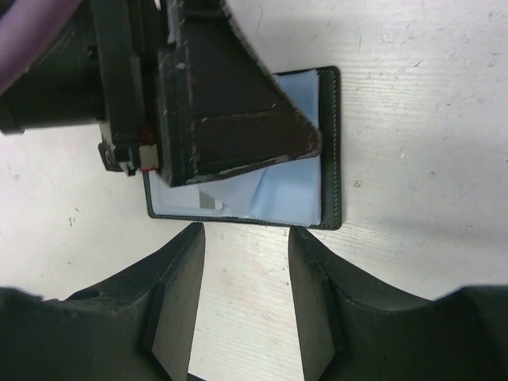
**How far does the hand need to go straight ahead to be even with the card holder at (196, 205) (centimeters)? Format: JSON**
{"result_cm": 8.0}

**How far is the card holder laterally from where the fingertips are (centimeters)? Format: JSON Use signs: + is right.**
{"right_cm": -3.9}

